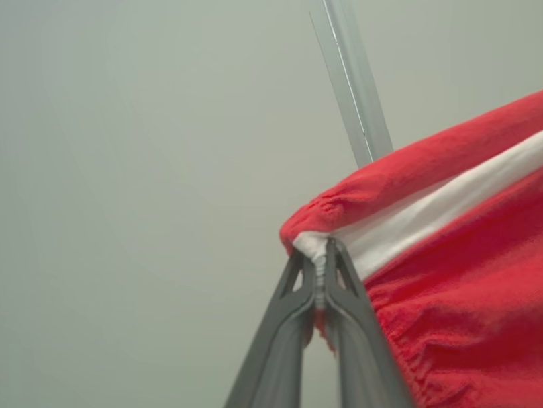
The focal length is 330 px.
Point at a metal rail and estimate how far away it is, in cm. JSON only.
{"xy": [354, 87], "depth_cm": 52.8}
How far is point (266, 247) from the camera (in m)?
0.506
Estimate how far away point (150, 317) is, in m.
0.461
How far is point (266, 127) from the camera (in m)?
0.496
